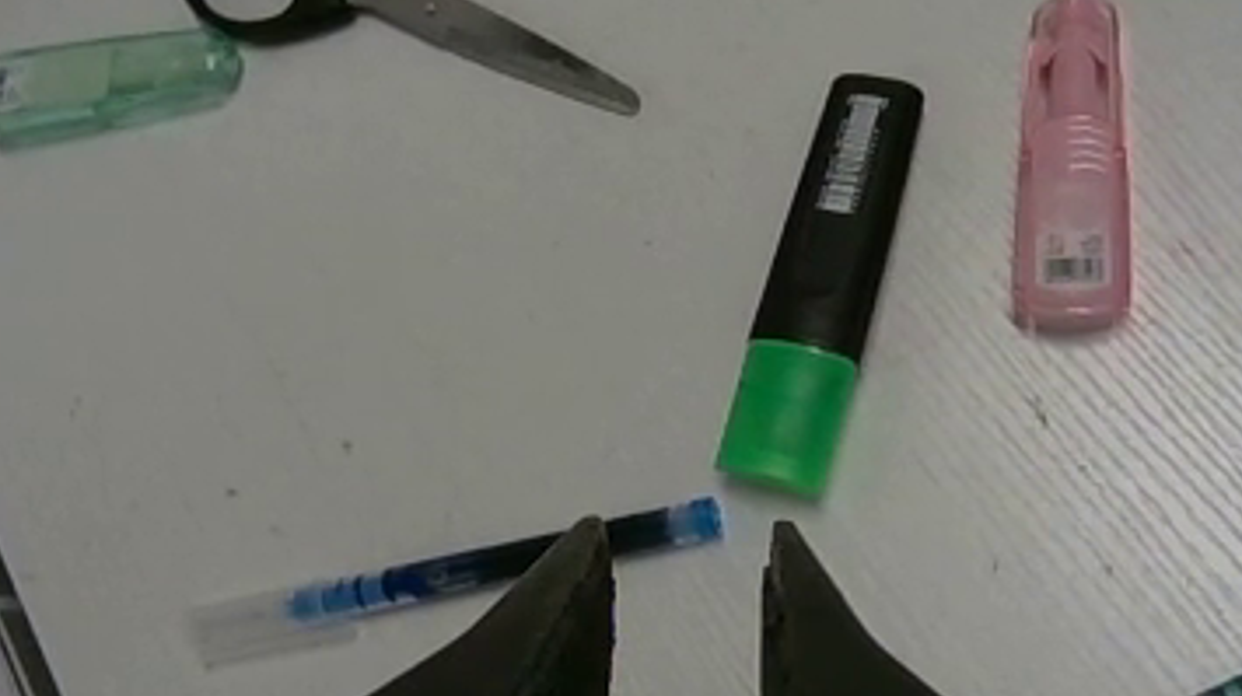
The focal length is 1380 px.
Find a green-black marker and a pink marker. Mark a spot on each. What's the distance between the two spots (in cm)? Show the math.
Green-black marker: at (816, 313), depth ≈ 32.2 cm
Pink marker: at (1072, 180), depth ≈ 31.7 cm
Gap across the image ≈ 6.6 cm
Depth gap = 32.2 - 31.7 = 0.5 cm
Distance = √(gap across the image² + depth gap²) = √(6.6² + 0.5²) = 6.6 cm
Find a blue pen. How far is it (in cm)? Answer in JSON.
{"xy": [302, 617], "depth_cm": 34.7}
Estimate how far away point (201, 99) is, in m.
0.403
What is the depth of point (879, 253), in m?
0.329
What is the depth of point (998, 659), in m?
0.304
